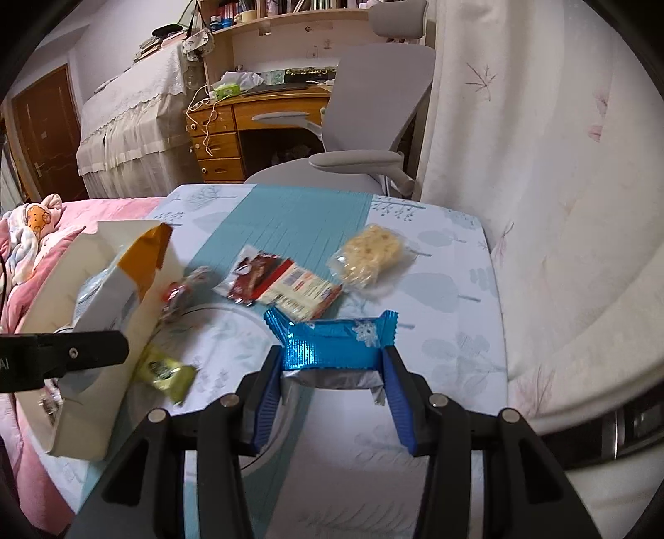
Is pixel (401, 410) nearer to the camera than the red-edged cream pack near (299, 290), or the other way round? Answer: Pixel (401, 410)
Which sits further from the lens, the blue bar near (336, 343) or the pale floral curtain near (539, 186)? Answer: The pale floral curtain
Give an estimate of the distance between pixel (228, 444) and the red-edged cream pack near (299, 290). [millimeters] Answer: Approximately 229 millimeters
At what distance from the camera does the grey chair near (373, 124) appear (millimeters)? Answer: Approximately 654 millimeters
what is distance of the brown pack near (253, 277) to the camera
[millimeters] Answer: Approximately 297 millimeters
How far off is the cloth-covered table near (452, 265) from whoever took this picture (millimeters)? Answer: Approximately 326 millimeters
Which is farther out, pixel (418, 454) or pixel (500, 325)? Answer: Pixel (500, 325)
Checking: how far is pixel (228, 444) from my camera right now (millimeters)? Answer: Approximately 56 millimeters
